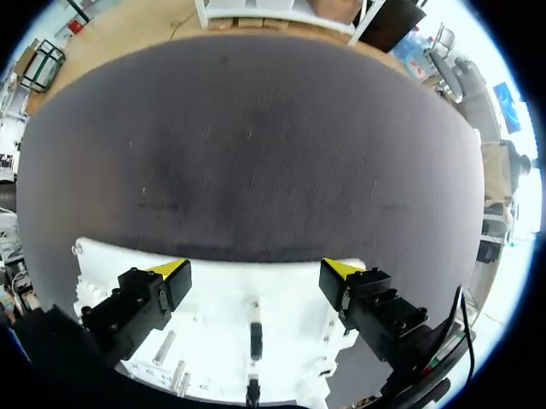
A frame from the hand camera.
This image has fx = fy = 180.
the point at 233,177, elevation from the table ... 0.0 centimetres.
